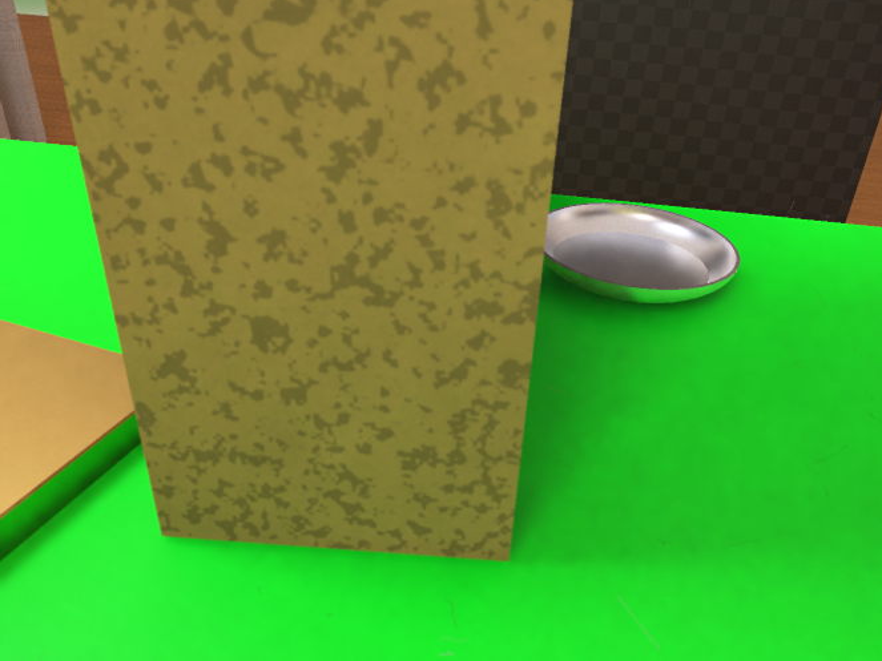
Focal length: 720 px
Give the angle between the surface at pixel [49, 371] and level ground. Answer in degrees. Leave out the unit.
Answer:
0
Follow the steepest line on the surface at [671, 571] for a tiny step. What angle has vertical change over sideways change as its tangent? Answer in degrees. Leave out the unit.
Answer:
0
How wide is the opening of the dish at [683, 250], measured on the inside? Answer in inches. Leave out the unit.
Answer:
2.9
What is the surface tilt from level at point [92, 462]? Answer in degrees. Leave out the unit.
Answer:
90
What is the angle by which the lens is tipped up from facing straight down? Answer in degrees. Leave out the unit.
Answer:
58
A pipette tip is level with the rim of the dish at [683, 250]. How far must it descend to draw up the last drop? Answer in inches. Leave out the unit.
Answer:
0.4
